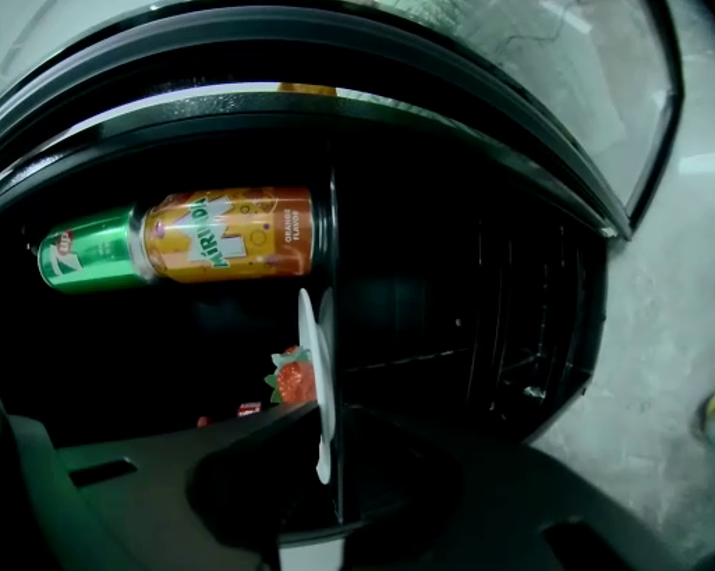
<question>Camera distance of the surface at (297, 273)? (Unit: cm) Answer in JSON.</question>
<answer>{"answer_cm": 14.2}</answer>
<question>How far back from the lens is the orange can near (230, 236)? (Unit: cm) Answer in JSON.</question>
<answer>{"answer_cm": 10.9}</answer>
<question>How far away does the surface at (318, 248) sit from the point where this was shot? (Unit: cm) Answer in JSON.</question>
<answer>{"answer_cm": 13.1}</answer>
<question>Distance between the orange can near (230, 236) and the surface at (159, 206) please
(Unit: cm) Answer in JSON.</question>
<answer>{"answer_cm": 5.7}</answer>
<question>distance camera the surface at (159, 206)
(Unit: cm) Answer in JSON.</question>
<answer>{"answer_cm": 9.7}</answer>
